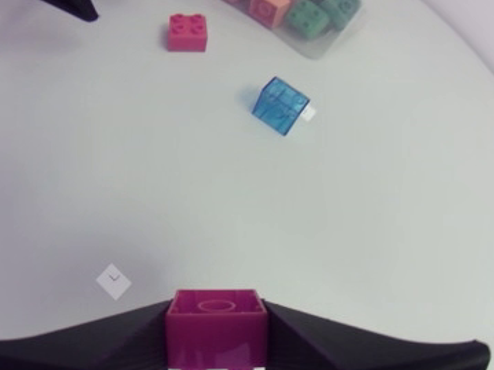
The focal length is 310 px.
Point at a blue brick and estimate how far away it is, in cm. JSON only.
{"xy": [278, 105], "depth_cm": 20.5}
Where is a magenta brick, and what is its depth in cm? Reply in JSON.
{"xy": [216, 329], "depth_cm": 8.9}
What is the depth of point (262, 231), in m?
0.206
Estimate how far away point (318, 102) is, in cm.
24.4
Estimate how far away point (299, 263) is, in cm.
20.5
